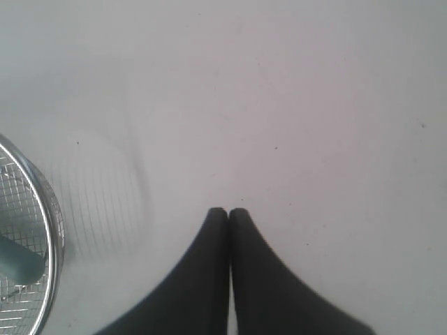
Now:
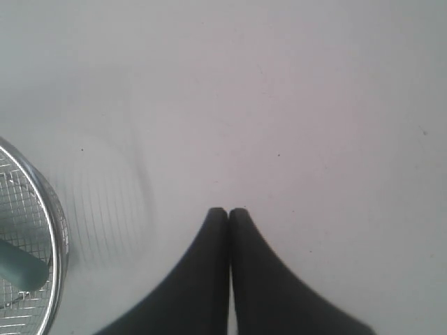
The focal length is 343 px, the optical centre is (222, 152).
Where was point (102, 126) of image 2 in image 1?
[98, 119]
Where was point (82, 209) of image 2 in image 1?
[78, 202]
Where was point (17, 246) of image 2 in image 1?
[13, 239]
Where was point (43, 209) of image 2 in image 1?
[38, 202]
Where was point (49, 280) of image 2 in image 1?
[46, 274]
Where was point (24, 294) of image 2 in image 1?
[20, 287]
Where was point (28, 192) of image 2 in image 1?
[24, 185]
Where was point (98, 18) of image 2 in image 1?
[93, 9]
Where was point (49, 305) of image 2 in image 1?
[45, 299]
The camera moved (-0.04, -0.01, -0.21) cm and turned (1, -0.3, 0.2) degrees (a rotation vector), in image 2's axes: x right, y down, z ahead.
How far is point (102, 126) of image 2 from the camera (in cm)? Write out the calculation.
Match in image 1: (98, 119)
Lens distortion: small
With the camera's turn undone = (98, 119) rotated by (-1, 0.3, -0.2) degrees = (100, 126)
Disparity in x = 100 − 102 = -2 px, too small to triangulate
Depth ≈ 28.0 cm
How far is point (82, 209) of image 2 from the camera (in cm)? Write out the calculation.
Match in image 1: (78, 202)
Lens distortion: small
With the camera's turn undone = (78, 202) rotated by (-1, 0.3, -0.2) degrees = (80, 209)
Disparity in x = 80 − 82 = -2 px, too small to triangulate
Depth ≈ 28.2 cm
